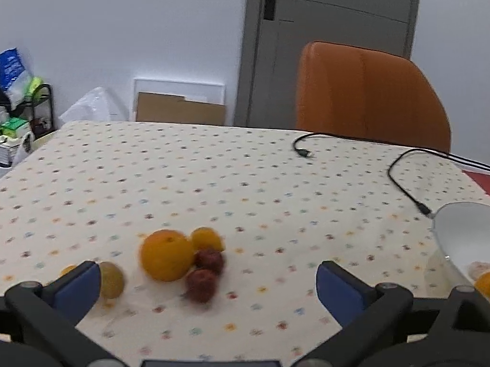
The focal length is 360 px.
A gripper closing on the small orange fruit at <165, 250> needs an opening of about 4.0 cm.
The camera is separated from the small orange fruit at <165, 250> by 25.4 cm.
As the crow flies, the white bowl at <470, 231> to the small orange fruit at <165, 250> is 33.2 cm.
